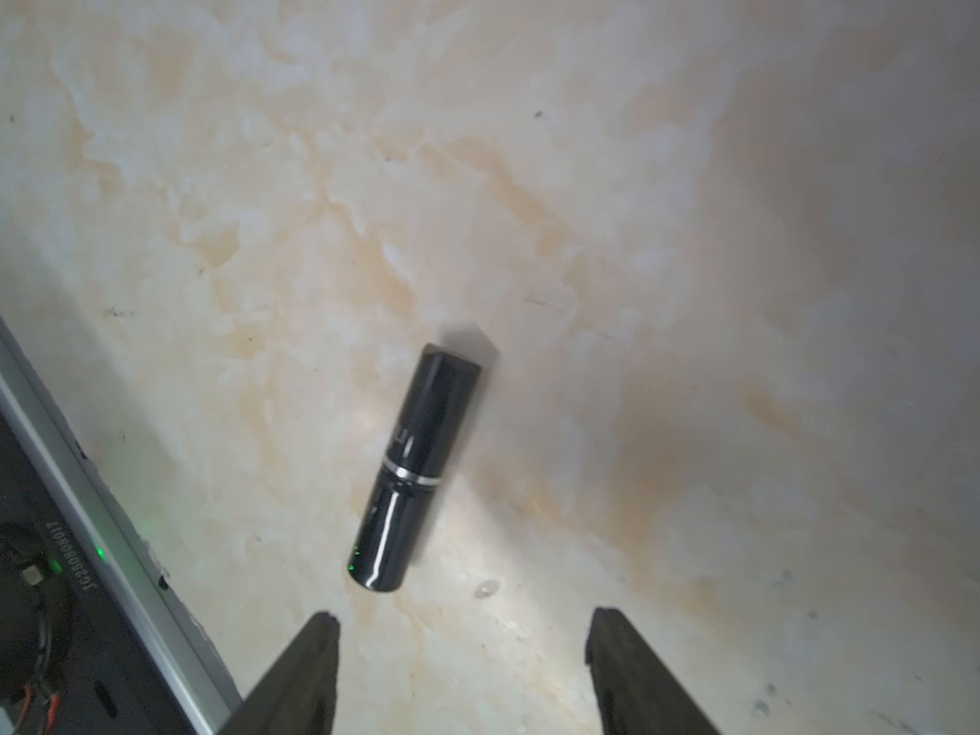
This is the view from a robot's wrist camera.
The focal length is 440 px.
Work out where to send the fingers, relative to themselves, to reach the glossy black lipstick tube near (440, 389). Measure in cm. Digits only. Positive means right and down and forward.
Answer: -0.8, -2.3, +5.6
